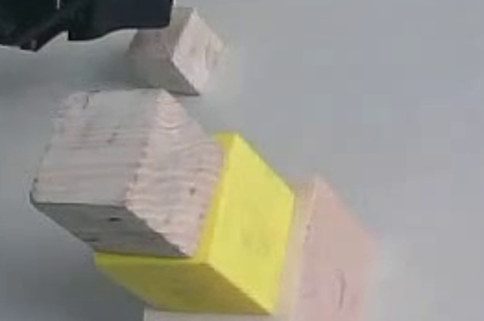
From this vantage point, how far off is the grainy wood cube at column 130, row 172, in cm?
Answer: 32.7 centimetres
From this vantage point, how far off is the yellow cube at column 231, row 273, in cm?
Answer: 37.0 centimetres
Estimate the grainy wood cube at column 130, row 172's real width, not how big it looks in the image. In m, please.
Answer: 0.066 metres
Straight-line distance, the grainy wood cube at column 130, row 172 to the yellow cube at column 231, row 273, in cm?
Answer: 6.9 centimetres
